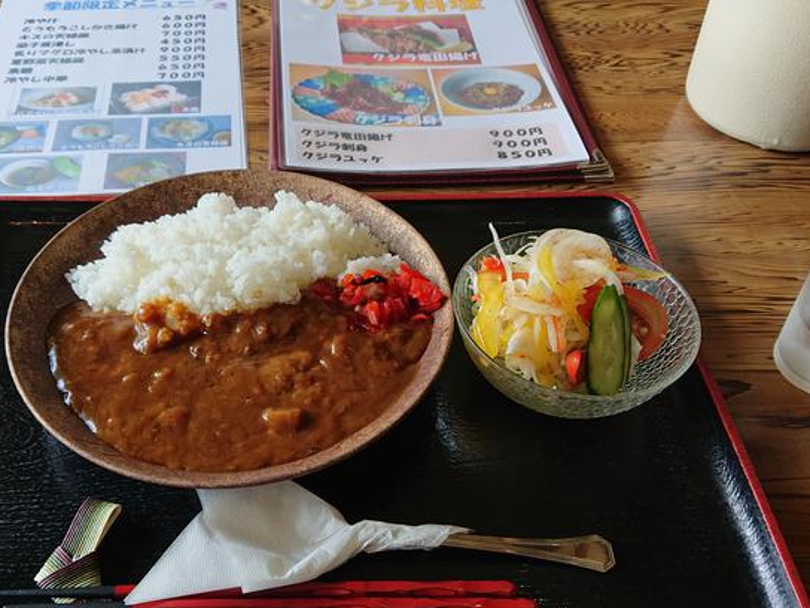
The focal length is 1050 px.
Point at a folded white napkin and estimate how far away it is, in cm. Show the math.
Location: (270, 541)
Opposite edges: (127, 598), (466, 529)
Span in the image = √((466 - 127)² + (598 - 529)²) = 346 px
Actual span ≈ 14.7 cm
Depth = focal length · actual span / span in the image = 1050 · 14.7 / 346 = 44.6 cm
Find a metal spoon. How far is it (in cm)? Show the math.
Location: (544, 549)
Opposite edges: (445, 540), (615, 556)
Span in the image = √((615 - 445)² + (556 - 540)²) = 171 px
Actual span ≈ 7.3 cm
Depth = focal length · actual span / span in the image = 1050 · 7.3 / 171 = 44.8 cm
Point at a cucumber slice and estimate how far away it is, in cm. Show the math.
Location: (609, 343)
Opposite edges: (606, 395), (612, 286)
Span in the image = √((612 - 606)² + (395 - 286)²) = 109 px
Actual span ≈ 5.0 cm
Depth = focal length · actual span / span in the image = 1050 · 5.0 / 109 = 48.2 cm
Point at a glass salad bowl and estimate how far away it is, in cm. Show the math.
Location: (582, 401)
Opposite edges: (460, 336), (699, 347)
Span in the image = √((699 - 460)² + (347 - 336)²) = 239 px
Actual span ≈ 11.4 cm
Depth = focal length · actual span / span in the image = 1050 · 11.4 / 239 = 50.1 cm
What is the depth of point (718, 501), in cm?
47.4
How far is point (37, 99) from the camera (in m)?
0.714
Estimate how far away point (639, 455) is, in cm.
49.2
